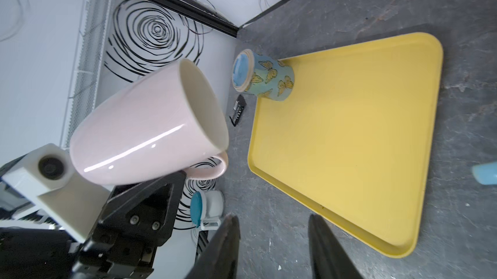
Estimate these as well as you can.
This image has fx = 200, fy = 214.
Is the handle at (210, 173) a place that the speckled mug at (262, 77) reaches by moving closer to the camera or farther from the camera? closer
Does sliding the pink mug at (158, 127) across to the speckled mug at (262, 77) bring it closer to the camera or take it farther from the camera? farther
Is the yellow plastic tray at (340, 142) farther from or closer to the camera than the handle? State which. farther
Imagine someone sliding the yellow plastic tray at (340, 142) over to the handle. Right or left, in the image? left
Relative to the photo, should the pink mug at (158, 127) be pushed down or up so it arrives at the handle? down
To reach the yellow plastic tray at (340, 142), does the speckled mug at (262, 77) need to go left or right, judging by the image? right
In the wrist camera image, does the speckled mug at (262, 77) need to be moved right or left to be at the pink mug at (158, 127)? left
